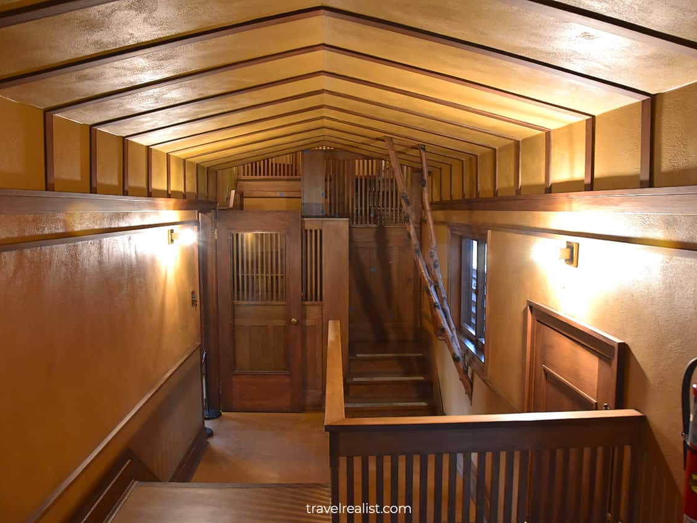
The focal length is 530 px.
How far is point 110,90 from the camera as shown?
8.67 ft

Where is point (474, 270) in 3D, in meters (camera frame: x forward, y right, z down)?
(5.63, 1.33, 0.09)

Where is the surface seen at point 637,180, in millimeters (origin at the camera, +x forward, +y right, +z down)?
(2370, 1300, -364)

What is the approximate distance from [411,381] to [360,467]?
1770 mm

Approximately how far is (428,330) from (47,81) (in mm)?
5639

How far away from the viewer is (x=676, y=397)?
2103mm

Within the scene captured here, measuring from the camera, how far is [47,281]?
8.65 feet

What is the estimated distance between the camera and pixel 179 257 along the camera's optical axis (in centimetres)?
507

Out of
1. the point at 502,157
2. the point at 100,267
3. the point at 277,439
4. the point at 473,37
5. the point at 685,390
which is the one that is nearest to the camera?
the point at 685,390

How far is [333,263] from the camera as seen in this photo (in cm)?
674

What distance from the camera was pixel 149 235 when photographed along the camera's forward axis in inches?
163

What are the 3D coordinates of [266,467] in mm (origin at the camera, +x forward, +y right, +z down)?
(5295, -811, 2037)

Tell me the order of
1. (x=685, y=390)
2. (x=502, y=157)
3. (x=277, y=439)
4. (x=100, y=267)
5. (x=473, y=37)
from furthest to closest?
1. (x=277, y=439)
2. (x=502, y=157)
3. (x=100, y=267)
4. (x=473, y=37)
5. (x=685, y=390)

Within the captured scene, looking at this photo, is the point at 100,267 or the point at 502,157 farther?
the point at 502,157

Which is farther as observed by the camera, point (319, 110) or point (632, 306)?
point (319, 110)

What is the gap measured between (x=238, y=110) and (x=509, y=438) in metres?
2.78

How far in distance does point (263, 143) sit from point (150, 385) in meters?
2.64

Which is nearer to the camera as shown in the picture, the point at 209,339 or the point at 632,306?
the point at 632,306

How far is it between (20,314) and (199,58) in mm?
1417

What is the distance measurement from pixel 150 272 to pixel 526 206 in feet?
9.36

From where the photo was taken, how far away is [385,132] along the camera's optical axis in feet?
16.4

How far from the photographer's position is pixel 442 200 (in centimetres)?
642

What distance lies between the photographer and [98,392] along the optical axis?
3.20 metres
